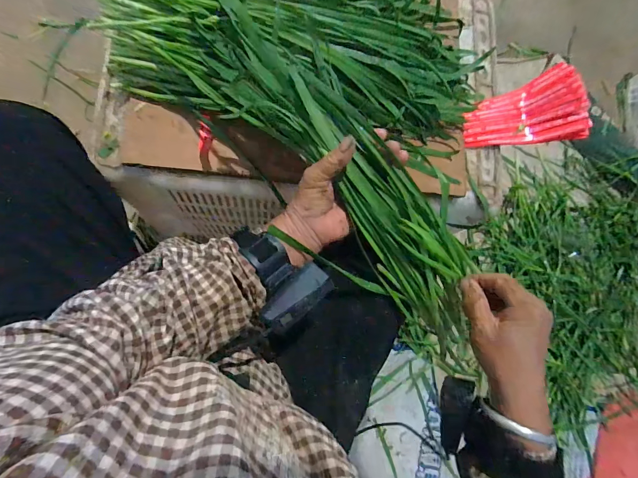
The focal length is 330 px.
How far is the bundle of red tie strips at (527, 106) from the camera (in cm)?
49.2
